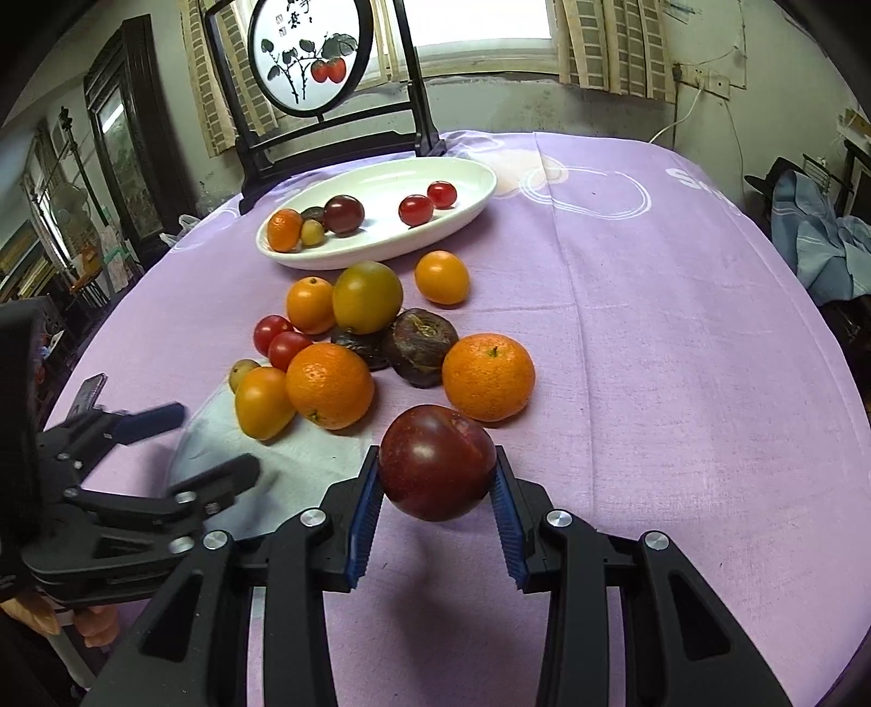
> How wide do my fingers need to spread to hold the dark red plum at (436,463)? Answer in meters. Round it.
0.04
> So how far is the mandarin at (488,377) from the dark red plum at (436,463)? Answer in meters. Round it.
0.06
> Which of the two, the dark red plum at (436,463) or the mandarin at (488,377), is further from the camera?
mandarin
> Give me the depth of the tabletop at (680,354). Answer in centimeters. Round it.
16
